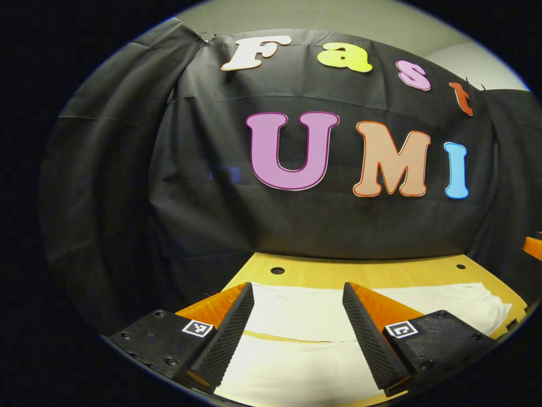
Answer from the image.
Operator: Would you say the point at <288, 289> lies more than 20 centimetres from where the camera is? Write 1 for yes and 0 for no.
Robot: 1
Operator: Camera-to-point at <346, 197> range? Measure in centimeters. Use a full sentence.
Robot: The point at <346, 197> sits 54.5 centimetres from the camera.
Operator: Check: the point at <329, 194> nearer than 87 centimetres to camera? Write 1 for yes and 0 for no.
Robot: 1
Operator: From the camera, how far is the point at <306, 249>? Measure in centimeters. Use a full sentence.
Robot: The distance from the camera to the point at <306, 249> is 61.1 centimetres.
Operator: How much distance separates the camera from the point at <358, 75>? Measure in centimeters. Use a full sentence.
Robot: The point at <358, 75> lies at roughly 44.3 centimetres from the camera.
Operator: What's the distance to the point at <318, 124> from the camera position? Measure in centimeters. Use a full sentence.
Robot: The distance from the camera to the point at <318, 124> comes out to 50.8 centimetres.
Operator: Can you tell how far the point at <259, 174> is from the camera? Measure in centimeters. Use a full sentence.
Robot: In camera coordinates, the point at <259, 174> has a depth of 58.3 centimetres.
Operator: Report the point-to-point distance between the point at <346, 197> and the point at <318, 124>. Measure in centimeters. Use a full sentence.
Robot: The 3D distance between the point at <346, 197> and the point at <318, 124> comes to 28.7 centimetres.
